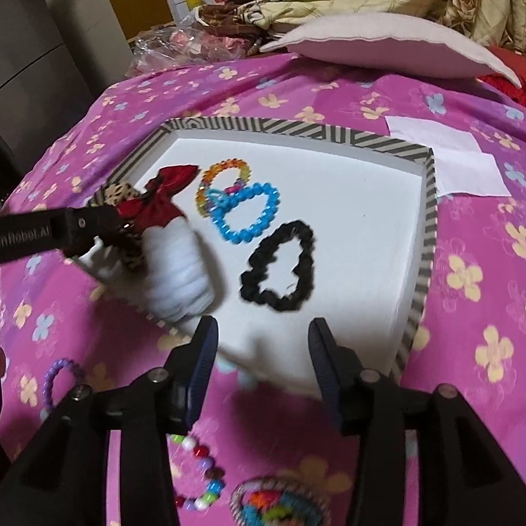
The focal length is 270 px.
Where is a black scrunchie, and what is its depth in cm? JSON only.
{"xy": [308, 262], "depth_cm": 19.3}
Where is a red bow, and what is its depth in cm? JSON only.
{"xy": [167, 191], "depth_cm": 27.0}
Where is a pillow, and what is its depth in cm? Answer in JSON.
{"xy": [383, 46], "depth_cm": 28.0}
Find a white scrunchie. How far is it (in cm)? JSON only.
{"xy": [180, 271], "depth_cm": 17.2}
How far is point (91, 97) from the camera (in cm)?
107.5
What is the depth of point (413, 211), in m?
0.208
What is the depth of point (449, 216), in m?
0.199
